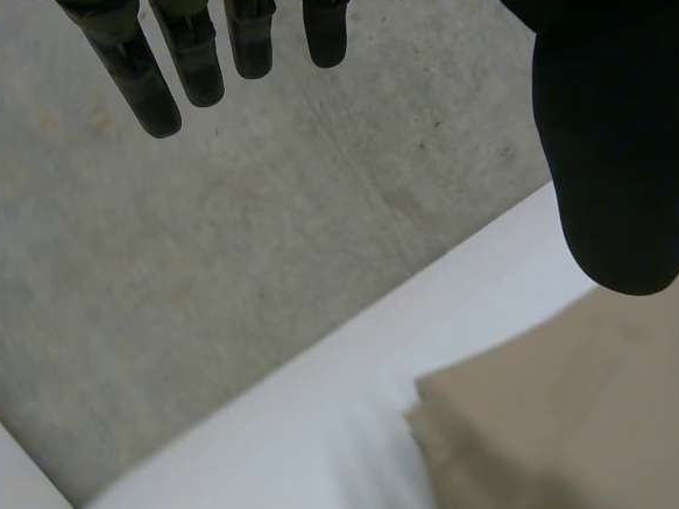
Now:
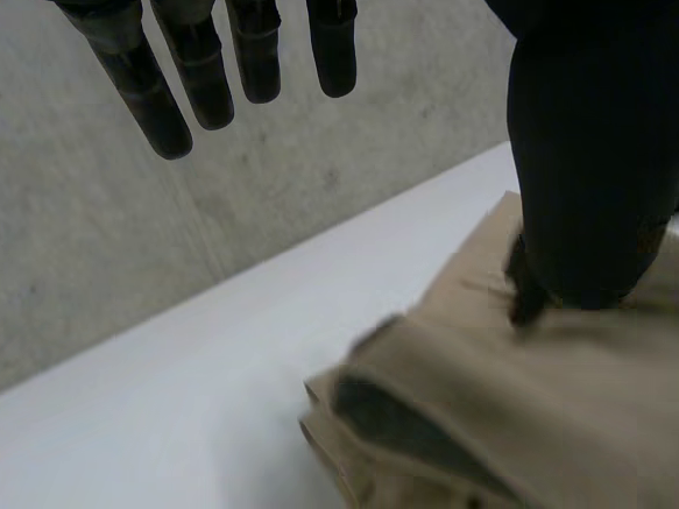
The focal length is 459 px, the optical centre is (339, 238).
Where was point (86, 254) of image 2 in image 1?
[299, 260]
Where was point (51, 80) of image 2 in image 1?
[253, 111]
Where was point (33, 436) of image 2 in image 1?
[293, 420]
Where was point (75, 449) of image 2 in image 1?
[335, 428]
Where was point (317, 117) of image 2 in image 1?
[485, 94]
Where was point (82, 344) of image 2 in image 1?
[305, 341]
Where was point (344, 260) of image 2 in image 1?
[543, 231]
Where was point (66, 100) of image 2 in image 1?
[266, 126]
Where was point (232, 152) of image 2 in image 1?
[410, 144]
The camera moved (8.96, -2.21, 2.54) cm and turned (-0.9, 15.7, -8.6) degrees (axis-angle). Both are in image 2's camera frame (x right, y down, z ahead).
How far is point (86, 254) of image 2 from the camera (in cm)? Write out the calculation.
Match in image 1: (299, 260)
Lens distortion: small
Corrected for the turn = (299, 260) rotated by (0.9, -15.7, 8.6) degrees = (164, 237)
Disparity in x = 164 - 86 = 78 px
Pixels from centre = 164 - 339 = -175 px
Depth = (focal length · move right - pixels from centre · move ahead) / disparity = (459 · 8.96 - (-175) · 2.54) / 78 = (4112.64 - (-444.5)) / 78 = 4557.14 / 78 = 58.4 cm
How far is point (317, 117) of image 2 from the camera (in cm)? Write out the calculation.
Match in image 1: (485, 94)
Lens distortion: small
Corrected for the turn = (485, 94) rotated by (0.9, -15.7, 8.6) degrees = (375, 107)
Disparity in x = 375 - 317 = 58 px
Pixels from centre = 375 - 339 = 36 px
Depth = (focal length · move right - pixels from centre · move ahead) / disparity = (459 · 8.96 - 36 · 2.54) / 58 = (4112.64 - 91.44) / 58 = 4021.2 / 58 = 69.3 cm
